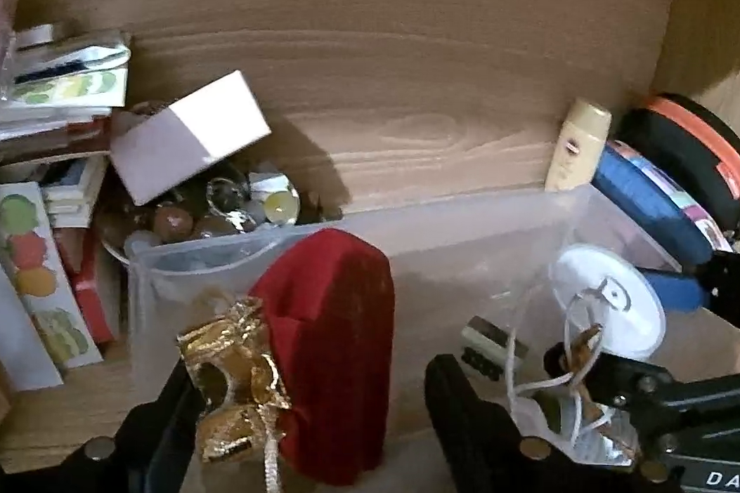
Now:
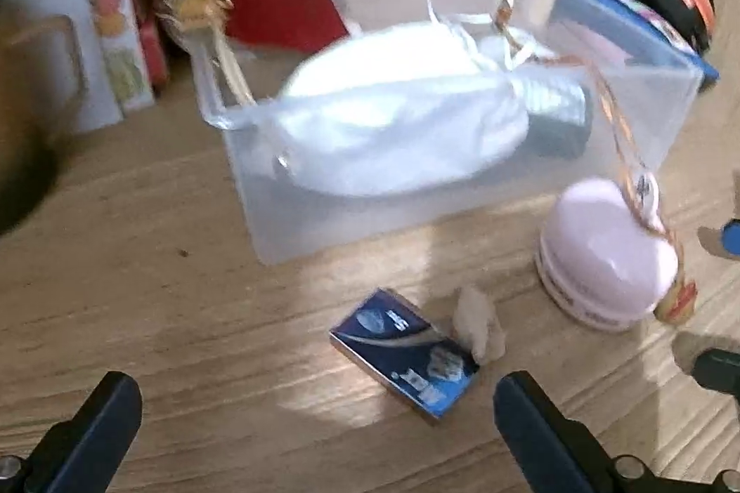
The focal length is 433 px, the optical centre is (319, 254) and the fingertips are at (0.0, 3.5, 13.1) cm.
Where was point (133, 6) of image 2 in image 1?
[61, 256]
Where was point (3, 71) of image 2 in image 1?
out of view
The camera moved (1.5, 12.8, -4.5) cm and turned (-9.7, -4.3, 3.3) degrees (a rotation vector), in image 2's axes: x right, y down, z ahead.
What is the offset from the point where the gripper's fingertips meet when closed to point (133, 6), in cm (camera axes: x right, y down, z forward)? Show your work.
In image 1: (61, 256)
Lens distortion: too large to triangulate
Depth ≈ 21.0 cm
Right of the camera ≈ -11.1 cm
Down from the camera ≈ -14.8 cm
Offset = (right, down, depth) - fingertips = (-11.1, -14.8, 21.0) - (0.0, 3.5, 13.1) = (-11.1, -18.3, 7.9) cm
Between the fingers? no
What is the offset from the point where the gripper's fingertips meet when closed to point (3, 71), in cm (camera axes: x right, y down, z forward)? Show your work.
In image 1: out of view, so can't triangulate
Depth ≈ 15.1 cm
Right of the camera ≈ -14.9 cm
Down from the camera ≈ -8.7 cm
Offset = (right, down, depth) - fingertips = (-14.9, -8.7, 15.1) - (0.0, 3.5, 13.1) = (-14.9, -12.2, 2.0) cm
Between the fingers? no
